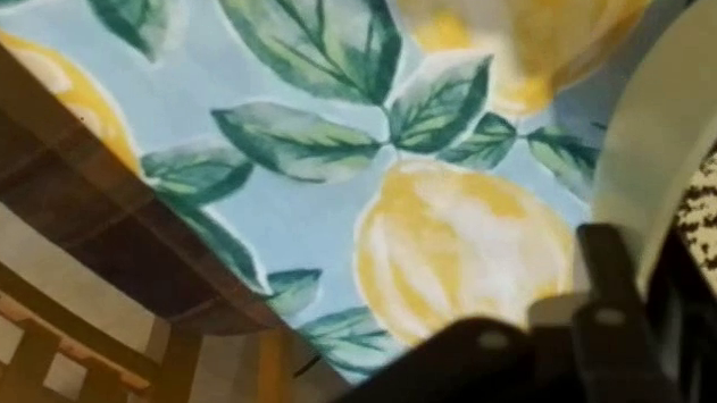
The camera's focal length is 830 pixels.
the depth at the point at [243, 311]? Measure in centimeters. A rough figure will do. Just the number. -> 68
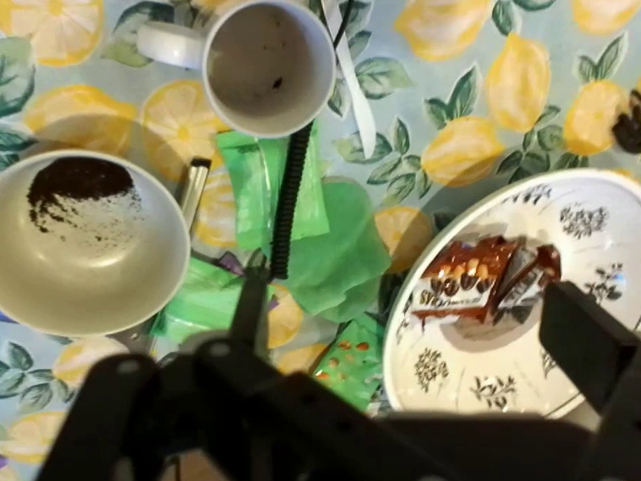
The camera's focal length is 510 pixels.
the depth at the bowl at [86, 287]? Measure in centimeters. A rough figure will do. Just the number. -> 40
